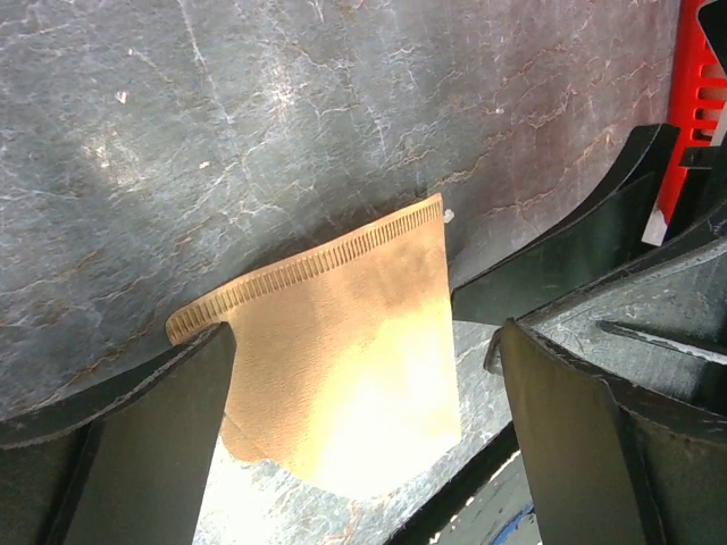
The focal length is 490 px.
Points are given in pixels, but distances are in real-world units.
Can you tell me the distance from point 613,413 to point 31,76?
0.134 m

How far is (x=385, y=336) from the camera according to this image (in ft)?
0.631

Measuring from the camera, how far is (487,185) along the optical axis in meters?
0.229

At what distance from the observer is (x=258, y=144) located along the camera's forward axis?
0.147 m

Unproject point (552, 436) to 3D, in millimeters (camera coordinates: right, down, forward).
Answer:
(41, 36, 106)

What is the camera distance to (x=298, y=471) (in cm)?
18.6

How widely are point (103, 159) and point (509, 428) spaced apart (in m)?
0.281

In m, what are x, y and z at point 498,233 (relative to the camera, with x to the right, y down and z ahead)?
(0.067, -0.020, 0.245)

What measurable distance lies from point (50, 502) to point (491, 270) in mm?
175

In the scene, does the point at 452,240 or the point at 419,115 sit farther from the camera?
the point at 452,240

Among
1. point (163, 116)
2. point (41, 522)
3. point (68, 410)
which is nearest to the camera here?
point (41, 522)

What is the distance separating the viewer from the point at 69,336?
0.407 ft

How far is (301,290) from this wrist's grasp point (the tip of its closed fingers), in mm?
30

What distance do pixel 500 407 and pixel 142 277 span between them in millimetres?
224

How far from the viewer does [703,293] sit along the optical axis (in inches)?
5.84

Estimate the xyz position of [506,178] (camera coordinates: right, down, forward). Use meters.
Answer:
(0.069, -0.046, 0.238)

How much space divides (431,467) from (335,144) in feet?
0.574

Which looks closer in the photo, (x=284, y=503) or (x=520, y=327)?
(x=520, y=327)

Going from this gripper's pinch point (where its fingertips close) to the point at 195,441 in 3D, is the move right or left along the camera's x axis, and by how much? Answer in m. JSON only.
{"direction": "left", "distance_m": 0.040}

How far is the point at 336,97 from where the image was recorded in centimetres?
16.1

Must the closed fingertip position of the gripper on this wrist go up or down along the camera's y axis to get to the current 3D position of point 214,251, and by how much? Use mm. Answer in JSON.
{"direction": "up", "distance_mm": 25}

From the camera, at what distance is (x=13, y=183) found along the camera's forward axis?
109 mm

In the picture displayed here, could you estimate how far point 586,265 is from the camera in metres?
0.209

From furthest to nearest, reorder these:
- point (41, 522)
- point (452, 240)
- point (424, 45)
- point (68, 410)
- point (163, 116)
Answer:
point (452, 240) → point (424, 45) → point (163, 116) → point (68, 410) → point (41, 522)

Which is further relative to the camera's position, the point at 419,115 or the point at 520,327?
the point at 419,115

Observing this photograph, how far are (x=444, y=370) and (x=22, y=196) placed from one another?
169 mm

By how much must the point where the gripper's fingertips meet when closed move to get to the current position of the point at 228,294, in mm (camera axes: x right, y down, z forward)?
(-42, -12, 1)
